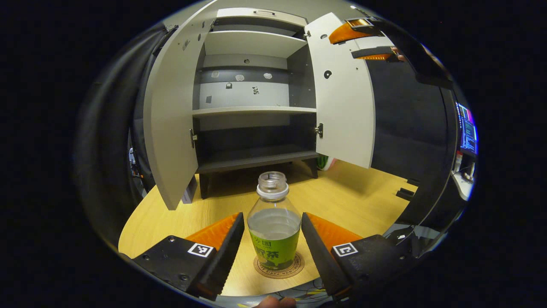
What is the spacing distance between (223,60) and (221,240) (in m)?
0.830

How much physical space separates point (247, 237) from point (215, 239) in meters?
0.245

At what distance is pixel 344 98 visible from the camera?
1.161ft

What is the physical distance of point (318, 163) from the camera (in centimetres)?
62.0

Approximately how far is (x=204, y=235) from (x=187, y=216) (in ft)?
1.149

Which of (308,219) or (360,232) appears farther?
(360,232)

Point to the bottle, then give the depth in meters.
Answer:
(273, 222), 0.119 meters

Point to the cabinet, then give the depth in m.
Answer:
(252,109), 0.406 m

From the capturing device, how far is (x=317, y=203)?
0.403 m

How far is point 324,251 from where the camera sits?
0.067 metres

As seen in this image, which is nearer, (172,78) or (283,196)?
(283,196)

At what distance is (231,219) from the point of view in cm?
12.4

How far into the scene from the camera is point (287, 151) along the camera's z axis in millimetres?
606

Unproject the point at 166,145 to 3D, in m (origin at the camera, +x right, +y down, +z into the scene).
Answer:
(-0.187, -0.021, 0.187)

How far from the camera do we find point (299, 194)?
46.3cm

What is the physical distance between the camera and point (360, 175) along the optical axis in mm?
558

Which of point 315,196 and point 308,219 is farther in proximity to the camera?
point 315,196

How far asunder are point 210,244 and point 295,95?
2.411ft

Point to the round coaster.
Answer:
(279, 273)

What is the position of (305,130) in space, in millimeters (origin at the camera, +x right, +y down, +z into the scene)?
(147, -134, 596)

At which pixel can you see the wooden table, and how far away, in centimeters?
[342,205], 37.5 centimeters
